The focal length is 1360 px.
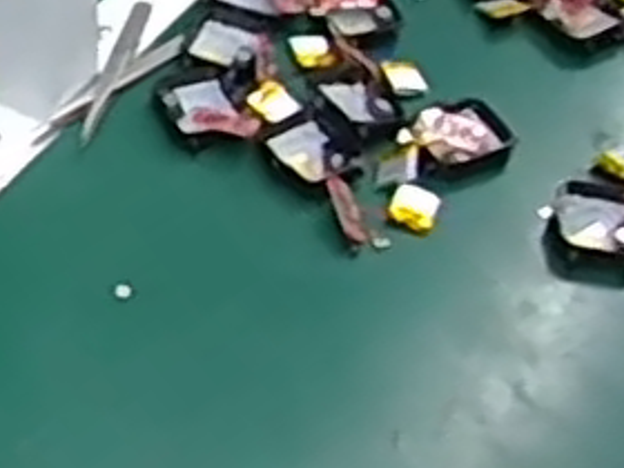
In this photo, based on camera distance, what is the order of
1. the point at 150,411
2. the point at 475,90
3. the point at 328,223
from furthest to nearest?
1. the point at 475,90
2. the point at 328,223
3. the point at 150,411

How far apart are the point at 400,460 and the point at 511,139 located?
0.585 ft

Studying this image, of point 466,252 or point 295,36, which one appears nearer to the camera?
point 466,252

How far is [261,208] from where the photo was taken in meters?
0.585

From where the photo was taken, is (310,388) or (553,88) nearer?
(310,388)

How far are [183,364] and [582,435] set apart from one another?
155 mm

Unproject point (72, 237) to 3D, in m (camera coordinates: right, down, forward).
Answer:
(-0.100, 0.001, 0.565)

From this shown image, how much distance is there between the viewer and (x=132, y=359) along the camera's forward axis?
0.533m

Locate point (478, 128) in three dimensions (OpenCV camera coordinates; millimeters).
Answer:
(74, -47, 620)

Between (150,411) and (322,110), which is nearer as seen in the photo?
(150,411)

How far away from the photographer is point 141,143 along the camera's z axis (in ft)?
2.001

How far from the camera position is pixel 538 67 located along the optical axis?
0.667m

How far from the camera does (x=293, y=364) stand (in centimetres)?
53.4

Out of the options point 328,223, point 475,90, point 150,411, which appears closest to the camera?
point 150,411

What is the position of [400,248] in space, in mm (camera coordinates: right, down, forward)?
(37, 6, 585)

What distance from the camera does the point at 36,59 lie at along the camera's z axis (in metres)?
0.594

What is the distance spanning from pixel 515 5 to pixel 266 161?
166 millimetres

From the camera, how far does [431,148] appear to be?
61.4 cm

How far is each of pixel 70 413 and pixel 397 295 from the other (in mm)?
143

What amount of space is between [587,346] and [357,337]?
0.091 meters

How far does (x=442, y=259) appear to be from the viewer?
585 mm

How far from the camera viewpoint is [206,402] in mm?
525

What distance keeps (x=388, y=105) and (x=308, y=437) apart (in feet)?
0.601
